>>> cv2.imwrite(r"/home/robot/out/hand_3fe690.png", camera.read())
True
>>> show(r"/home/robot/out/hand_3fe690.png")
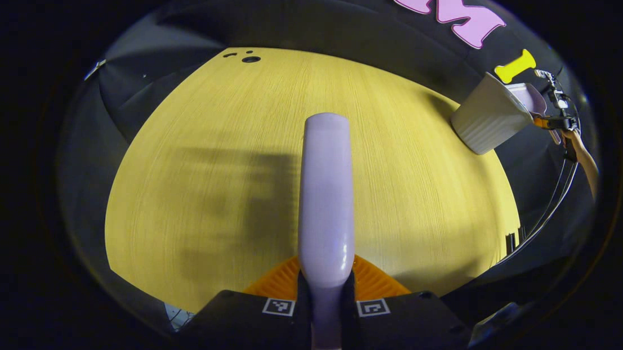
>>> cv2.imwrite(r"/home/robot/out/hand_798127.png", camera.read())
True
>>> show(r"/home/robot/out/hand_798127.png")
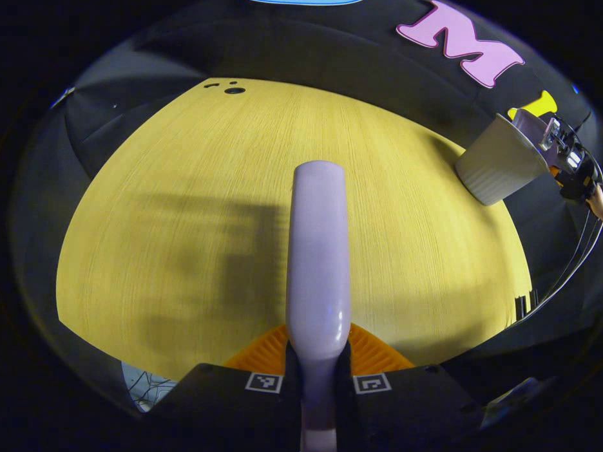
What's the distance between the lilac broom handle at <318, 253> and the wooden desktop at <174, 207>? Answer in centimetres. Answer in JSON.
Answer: {"result_cm": 22}
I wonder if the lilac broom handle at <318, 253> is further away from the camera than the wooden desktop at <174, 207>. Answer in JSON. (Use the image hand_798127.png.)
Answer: {"result": false}
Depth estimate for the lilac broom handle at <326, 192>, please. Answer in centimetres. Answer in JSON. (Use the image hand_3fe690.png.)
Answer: {"result_cm": 12}
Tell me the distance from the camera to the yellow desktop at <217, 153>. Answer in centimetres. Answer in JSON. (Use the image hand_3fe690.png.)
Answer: {"result_cm": 25}
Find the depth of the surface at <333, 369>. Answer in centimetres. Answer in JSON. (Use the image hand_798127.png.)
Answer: {"result_cm": 9}
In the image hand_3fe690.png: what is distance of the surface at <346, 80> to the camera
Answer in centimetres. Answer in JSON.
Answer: {"result_cm": 42}
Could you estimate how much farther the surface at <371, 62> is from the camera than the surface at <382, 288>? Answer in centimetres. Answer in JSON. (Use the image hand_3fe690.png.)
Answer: {"result_cm": 41}
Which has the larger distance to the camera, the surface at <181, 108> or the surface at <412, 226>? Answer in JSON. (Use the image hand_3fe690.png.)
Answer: {"result": "surface at <181, 108>"}
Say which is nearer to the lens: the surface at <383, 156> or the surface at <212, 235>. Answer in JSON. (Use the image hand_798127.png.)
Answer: {"result": "surface at <212, 235>"}
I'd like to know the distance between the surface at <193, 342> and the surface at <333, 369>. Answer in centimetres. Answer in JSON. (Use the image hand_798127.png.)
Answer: {"result_cm": 15}
